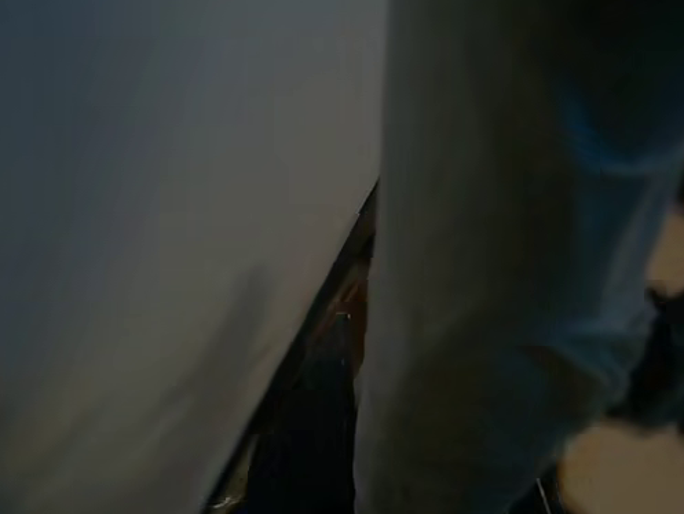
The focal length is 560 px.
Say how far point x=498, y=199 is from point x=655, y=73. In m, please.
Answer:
0.015 meters.
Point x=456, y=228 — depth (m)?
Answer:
0.054 meters.
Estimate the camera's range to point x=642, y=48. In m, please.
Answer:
0.042 meters.
